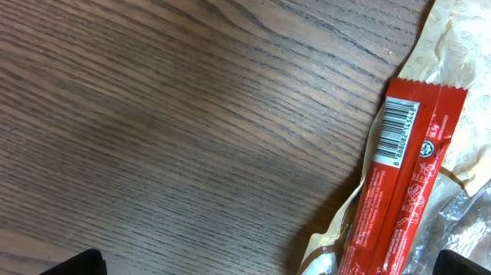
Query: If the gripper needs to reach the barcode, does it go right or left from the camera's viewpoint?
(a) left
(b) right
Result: (b)
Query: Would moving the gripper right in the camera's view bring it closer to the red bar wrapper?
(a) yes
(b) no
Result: (a)
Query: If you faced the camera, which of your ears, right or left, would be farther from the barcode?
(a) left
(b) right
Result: (b)
